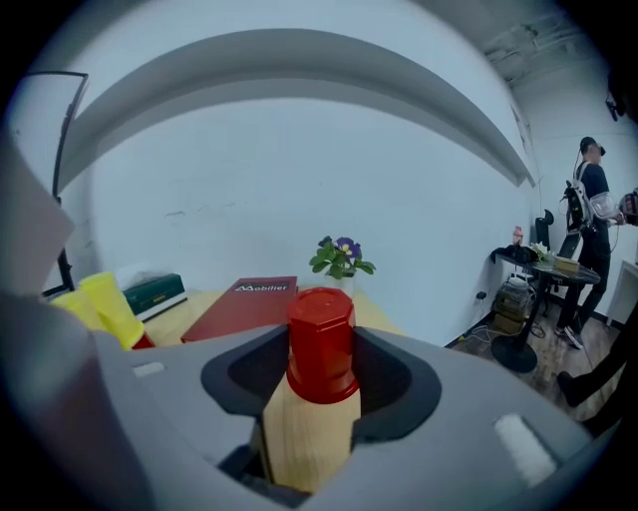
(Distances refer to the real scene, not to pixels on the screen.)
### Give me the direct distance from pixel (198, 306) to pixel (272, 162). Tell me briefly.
Pixel (198, 306) and pixel (272, 162) sit about 17.3 inches from each other.

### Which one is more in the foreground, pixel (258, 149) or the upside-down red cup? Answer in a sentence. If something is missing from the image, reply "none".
Between pixel (258, 149) and the upside-down red cup, the one closer to the camera is the upside-down red cup.

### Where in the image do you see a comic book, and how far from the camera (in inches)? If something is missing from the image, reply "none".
none

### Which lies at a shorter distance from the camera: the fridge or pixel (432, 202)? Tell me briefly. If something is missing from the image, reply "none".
none

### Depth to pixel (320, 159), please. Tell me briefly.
Along the camera's viewing axis, pixel (320, 159) is 16.0 inches out.

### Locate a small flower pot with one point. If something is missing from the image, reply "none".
(339, 258)

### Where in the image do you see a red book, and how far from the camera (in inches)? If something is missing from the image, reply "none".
(244, 304), 10.5 inches

